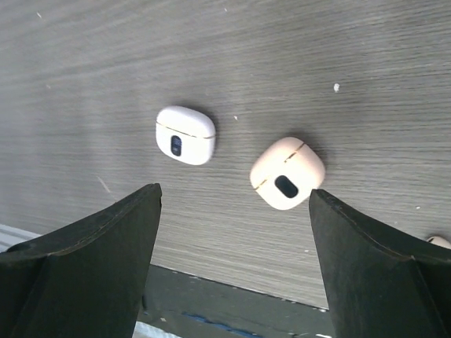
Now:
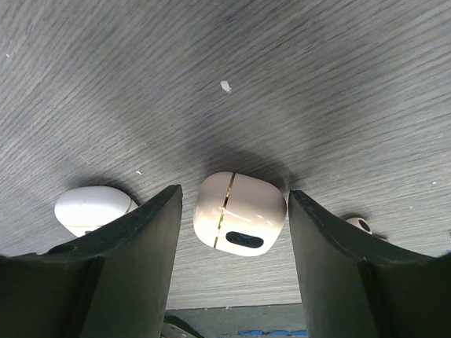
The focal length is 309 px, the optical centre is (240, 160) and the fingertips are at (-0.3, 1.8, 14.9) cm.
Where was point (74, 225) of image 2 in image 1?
[171, 128]
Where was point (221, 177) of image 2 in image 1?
[294, 140]
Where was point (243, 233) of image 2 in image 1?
[290, 180]
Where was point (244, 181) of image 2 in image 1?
[308, 152]
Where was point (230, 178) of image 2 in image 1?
[300, 145]
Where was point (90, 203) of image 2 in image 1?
[194, 117]
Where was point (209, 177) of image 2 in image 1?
[285, 138]
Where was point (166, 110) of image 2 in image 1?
[291, 85]
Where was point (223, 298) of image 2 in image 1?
[201, 264]
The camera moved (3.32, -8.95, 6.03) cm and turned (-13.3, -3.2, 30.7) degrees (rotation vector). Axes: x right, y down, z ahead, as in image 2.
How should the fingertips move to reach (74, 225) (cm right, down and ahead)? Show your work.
In image 1: (171, 128)
Lens distortion: small
With the camera's turn undone = (171, 128) rotated by (13.3, 3.2, -30.7) degrees = (160, 94)
Shift in y = 94 - 225 = -131 px
Pixels from centre = 94 - 160 = -66 px
Depth = (focal length × move down - pixels from centre × move ahead) / shift = (309 × (-8.95) - (-66) × 6.03) / (-131) = (-2765.55 - (-397.98)) / (-131) = -2367.57 / (-131) = 18.1 cm
Right of the camera = (x - centre x) × depth / focal length = (74 - 240) × 18.1 / 309 = -9.7 cm
Down from the camera = (y - centre y) × depth / focal length = (225 - 160) × 18.1 / 309 = 3.8 cm
From the fingertips = (right, down, depth) - fingertips = (-9.7, 3.8, 18.1) - (-0.3, 1.8, 14.9) = (-9.4, 2.0, 3.2) cm
Would the fingertips close on that exact spot? no
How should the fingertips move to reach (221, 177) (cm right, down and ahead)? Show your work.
In image 1: (294, 140)
Lens distortion: small
With the camera's turn undone = (294, 140) rotated by (13.3, 3.2, -30.7) degrees = (276, 37)
Shift in y = 37 - 177 = -140 px
Pixels from centre = 37 - 160 = -123 px
Depth = (focal length × move down - pixels from centre × move ahead) / shift = (309 × (-8.95) - (-123) × 6.03) / (-140) = (-2765.55 - (-741.69)) / (-140) = -2023.86 / (-140) = 14.5 cm
Right of the camera = (x - centre x) × depth / focal length = (221 - 240) × 14.5 / 309 = -0.9 cm
Down from the camera = (y - centre y) × depth / focal length = (177 - 160) × 14.5 / 309 = 0.8 cm
From the fingertips = (right, down, depth) - fingertips = (-0.9, 0.8, 14.5) - (-0.3, 1.8, 14.9) = (-0.6, -1.0, -0.4) cm
Would the fingertips close on that exact spot? yes
